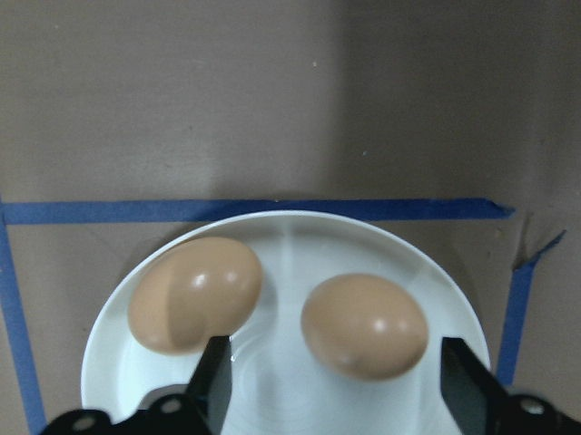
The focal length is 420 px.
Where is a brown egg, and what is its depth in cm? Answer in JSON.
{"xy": [364, 325], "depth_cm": 16.0}
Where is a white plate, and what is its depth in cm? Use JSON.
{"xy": [285, 393], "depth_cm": 20.4}
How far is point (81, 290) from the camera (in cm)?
19.2
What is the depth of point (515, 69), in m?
0.170
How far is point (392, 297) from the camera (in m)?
0.166
